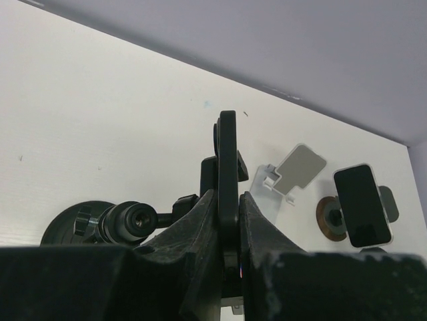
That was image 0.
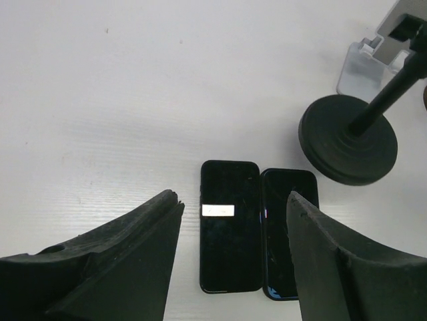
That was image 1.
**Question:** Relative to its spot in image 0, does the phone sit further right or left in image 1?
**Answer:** left

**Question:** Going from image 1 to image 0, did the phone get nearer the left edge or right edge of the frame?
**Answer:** right edge

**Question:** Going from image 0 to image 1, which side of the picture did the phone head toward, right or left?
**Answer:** left

